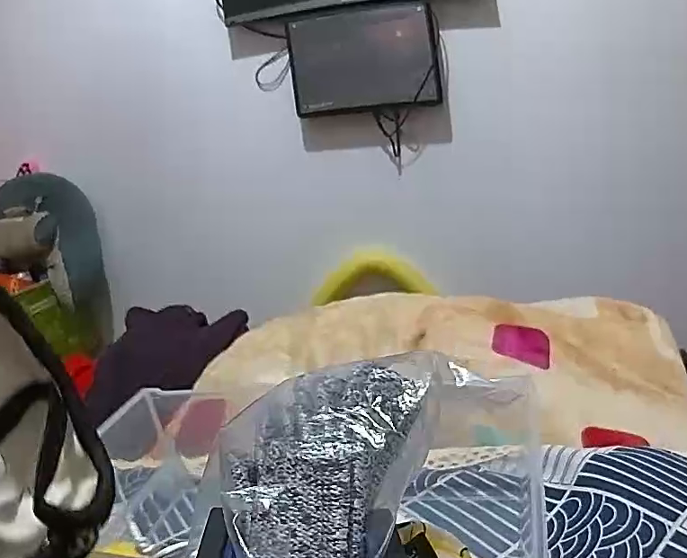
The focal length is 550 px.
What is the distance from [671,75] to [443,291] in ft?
3.103

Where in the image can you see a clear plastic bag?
(311, 517)

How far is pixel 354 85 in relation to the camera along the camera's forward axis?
4.685ft

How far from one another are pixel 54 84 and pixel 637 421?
6.283 ft

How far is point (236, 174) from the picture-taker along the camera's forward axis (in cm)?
163.4

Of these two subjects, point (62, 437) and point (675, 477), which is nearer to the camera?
point (62, 437)

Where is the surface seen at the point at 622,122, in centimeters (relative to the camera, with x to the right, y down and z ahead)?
(76.3, -46.3, 136.1)

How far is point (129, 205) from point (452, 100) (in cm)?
105.0

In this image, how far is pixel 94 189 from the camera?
173.6 centimetres

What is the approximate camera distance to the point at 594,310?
2.660 ft

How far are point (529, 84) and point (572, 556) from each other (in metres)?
1.401

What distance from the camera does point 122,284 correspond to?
1.806 metres

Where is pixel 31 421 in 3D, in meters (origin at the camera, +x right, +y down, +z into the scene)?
(-0.112, 0.048, 0.173)

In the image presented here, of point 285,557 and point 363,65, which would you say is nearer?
point 285,557

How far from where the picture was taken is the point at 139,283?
5.884ft

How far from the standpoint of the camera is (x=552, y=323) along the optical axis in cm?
79.1

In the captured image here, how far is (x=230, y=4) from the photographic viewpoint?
4.727 ft

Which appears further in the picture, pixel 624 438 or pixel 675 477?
pixel 624 438
